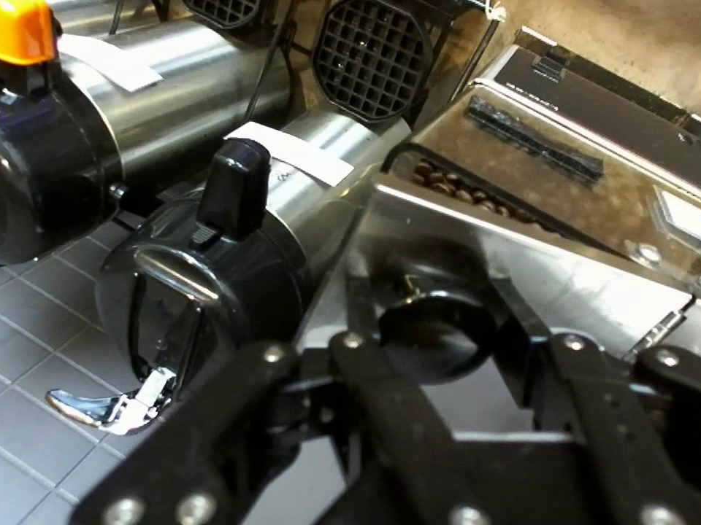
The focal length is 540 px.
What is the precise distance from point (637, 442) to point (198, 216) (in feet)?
0.99

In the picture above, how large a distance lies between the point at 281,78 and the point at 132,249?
0.35 m

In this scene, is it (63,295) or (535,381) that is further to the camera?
(63,295)

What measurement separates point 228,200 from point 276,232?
5.1 centimetres

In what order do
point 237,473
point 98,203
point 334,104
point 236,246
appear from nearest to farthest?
point 237,473 → point 236,246 → point 98,203 → point 334,104

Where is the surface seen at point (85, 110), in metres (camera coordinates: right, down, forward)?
(-0.192, -0.110, 0.384)

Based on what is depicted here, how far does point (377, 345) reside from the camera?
4.97 inches

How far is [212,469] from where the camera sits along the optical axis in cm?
8.7

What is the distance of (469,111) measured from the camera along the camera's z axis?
0.26 metres

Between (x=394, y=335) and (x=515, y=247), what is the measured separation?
47 mm

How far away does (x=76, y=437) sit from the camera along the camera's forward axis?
44.4 centimetres

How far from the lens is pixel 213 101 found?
506 millimetres

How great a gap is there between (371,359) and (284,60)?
1.809ft

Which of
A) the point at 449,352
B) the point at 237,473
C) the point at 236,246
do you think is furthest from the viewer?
the point at 236,246

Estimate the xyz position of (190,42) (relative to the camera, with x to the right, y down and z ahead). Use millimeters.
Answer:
(-153, -210, 507)

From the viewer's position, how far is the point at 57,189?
1.197 feet

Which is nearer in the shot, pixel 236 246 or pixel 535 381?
pixel 535 381

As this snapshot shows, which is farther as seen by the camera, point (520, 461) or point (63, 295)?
point (63, 295)

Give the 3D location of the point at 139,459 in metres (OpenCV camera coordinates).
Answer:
(-0.035, 0.032, 0.087)

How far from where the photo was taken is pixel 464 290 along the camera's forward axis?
0.533ft

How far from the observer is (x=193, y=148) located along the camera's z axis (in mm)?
491

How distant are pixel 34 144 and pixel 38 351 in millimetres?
232

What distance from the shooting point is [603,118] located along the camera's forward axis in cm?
34.1
